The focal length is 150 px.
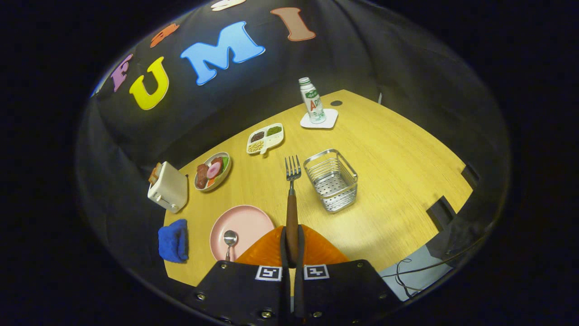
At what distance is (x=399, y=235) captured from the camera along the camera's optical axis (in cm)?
19.8

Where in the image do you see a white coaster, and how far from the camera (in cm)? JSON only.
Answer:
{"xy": [330, 122], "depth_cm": 47.4}

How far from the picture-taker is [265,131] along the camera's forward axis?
583 mm

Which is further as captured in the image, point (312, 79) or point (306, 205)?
point (312, 79)

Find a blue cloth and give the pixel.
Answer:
[174,241]

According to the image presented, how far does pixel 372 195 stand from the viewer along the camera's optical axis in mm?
276

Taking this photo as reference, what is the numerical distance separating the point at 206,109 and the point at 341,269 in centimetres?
76.7

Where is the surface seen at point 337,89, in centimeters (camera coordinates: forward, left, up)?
(66.5, -23.9, 48.7)

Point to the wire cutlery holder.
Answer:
(331, 180)

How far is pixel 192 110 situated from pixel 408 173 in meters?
0.860

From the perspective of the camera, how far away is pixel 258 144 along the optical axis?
530 mm

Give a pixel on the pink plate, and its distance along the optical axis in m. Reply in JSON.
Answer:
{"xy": [244, 224], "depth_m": 0.322}

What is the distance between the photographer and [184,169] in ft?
2.286

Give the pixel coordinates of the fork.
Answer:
(292, 194)

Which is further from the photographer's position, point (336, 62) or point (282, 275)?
point (336, 62)

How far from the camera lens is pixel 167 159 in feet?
2.168

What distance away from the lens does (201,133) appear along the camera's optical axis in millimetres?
645

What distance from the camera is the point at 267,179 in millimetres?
409

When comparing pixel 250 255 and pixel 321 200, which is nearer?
pixel 250 255

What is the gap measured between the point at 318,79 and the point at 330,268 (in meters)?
0.788

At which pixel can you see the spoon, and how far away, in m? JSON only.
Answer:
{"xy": [229, 241], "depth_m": 0.292}

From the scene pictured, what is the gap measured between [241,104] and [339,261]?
2.377 ft

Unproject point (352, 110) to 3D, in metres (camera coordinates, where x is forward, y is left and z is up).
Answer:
(0.496, -0.226, 0.258)
